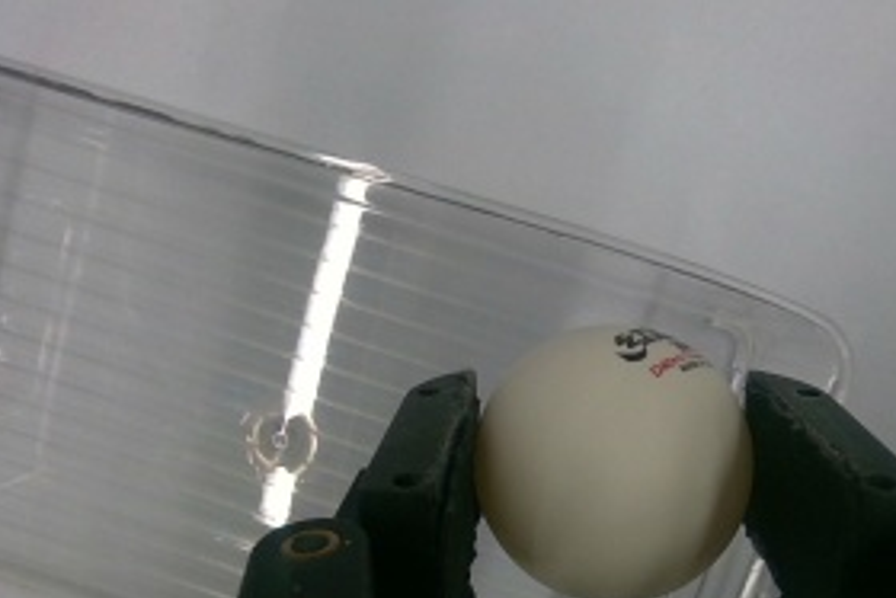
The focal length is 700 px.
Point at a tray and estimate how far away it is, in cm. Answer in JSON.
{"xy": [113, 321], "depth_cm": 21.8}
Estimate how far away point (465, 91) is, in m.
0.20
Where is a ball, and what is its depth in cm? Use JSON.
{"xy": [609, 465], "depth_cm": 7.4}
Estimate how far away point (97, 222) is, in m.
0.21
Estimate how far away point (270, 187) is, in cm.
20.8
